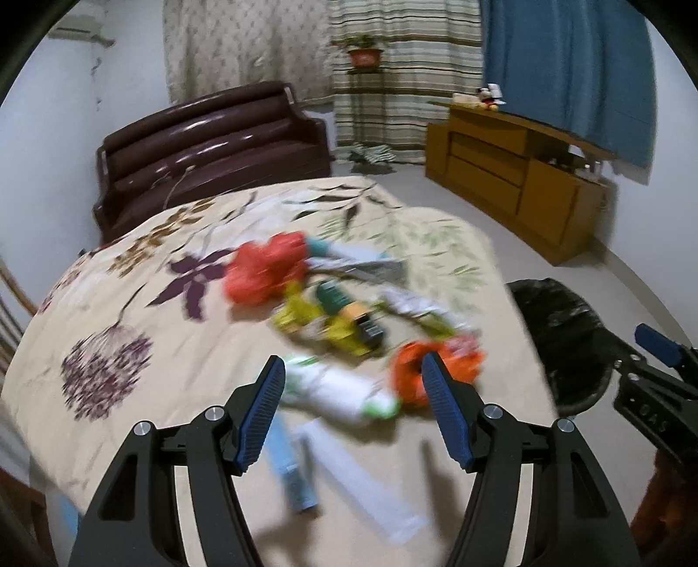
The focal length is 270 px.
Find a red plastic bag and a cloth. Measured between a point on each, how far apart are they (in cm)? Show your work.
Red plastic bag: at (258, 274), depth: about 21.4 cm
Cloth: at (141, 337), depth: about 20.4 cm
Gap across the image: about 14.5 cm
Depth gap = 21.4 - 20.4 = 1.0 cm
Distance = sqrt(gap across the image^2 + depth gap^2) = sqrt(14.5^2 + 1.0^2) = 14.5 cm
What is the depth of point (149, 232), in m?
0.41
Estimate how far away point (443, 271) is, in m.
0.25
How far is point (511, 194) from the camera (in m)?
1.28
